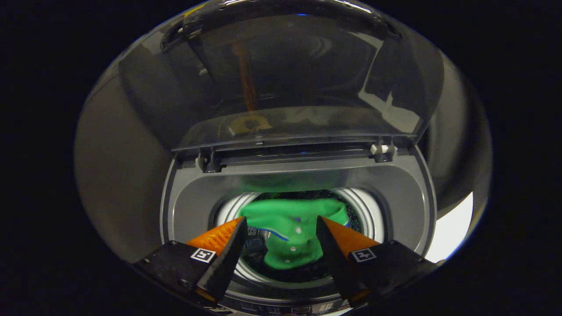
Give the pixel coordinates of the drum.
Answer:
(362, 206)

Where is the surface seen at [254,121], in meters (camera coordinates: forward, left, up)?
(0.133, 0.030, 0.048)

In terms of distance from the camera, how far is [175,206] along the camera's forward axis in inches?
5.80

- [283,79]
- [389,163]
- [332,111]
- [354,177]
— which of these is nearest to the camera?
[283,79]

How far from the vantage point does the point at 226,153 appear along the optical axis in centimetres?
17.7

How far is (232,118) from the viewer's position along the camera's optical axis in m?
0.13

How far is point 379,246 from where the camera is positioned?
64 mm

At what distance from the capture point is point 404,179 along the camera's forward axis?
13.9cm

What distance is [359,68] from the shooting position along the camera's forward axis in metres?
0.08

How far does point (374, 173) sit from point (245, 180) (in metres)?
0.17

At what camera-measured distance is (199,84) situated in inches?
3.44

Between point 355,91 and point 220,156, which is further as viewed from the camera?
point 220,156

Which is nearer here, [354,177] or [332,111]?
[332,111]

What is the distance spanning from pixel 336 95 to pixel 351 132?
56mm

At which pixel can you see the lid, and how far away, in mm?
(281,74), 90 mm

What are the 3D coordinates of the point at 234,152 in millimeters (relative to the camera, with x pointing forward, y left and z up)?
(175, 64, 17)

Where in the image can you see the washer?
(408, 197)

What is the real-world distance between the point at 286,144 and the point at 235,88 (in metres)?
0.09

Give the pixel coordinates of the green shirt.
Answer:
(292,232)

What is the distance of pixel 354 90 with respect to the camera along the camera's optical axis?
100mm

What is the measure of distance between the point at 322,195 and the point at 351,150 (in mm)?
103
